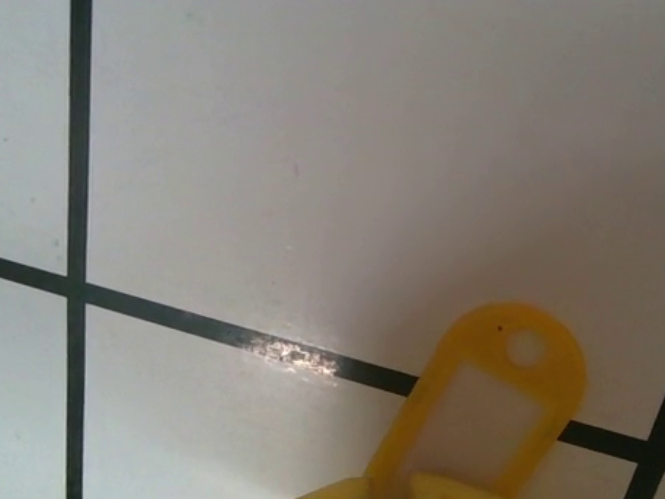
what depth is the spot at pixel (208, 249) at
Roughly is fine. Looks like 9 cm.
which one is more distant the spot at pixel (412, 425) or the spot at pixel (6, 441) The spot at pixel (6, 441) is further away.
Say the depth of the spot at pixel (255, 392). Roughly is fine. That's 10 cm.
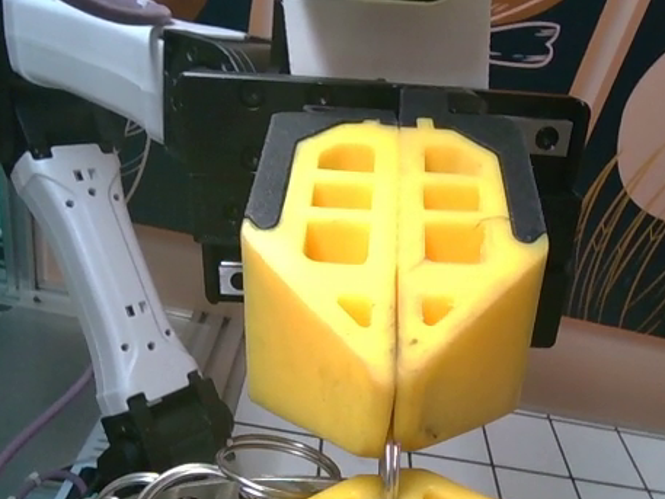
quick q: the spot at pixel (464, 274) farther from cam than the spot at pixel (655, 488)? no
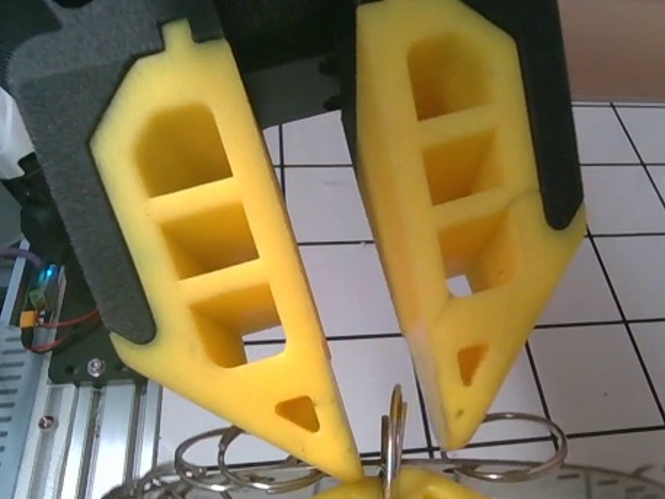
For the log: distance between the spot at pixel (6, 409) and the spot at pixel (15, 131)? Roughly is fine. Straight line: 20 cm.
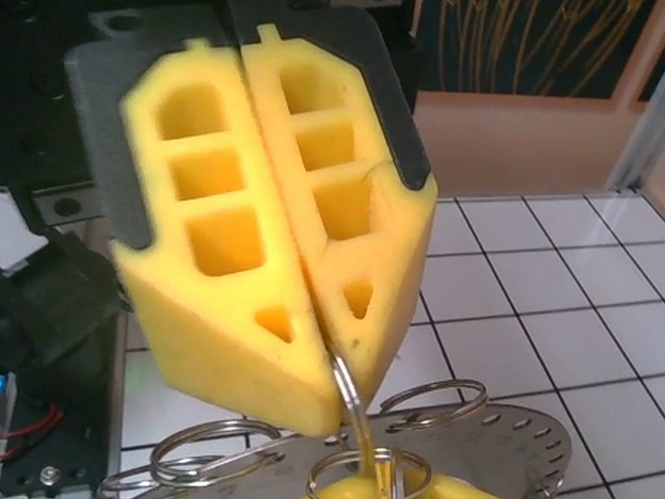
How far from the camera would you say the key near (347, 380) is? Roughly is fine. 8 cm from the camera.
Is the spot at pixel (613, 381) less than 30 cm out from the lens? no
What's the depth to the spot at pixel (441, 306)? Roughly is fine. 61 cm.
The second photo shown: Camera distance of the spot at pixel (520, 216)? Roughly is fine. 10 cm, roughly.
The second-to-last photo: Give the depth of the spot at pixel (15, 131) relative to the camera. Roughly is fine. Maybe 36 cm.
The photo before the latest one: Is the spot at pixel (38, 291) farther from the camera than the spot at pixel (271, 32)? yes
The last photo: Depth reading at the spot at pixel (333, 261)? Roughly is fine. Roughly 9 cm.
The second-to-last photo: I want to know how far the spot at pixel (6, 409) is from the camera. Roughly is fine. It's about 43 cm away.
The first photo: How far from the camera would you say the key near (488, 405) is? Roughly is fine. Its depth is about 8 cm.
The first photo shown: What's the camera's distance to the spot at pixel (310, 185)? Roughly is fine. Its depth is about 9 cm.
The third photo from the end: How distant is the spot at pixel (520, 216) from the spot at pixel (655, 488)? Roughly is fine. Estimated: 72 cm.
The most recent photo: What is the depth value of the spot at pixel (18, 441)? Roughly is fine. Approximately 45 cm.
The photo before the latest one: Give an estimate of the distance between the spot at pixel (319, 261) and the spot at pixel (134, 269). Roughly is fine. About 45 cm apart.
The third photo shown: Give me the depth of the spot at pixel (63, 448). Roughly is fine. The depth is 41 cm.
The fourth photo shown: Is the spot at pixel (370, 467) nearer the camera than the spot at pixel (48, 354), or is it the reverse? Pretty sure it's the spot at pixel (370, 467).
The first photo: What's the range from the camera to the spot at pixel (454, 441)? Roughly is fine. Somewhere near 9 cm.
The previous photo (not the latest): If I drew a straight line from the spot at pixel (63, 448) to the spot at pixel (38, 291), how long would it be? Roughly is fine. About 13 cm, straight-line.
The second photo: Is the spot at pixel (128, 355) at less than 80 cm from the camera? yes
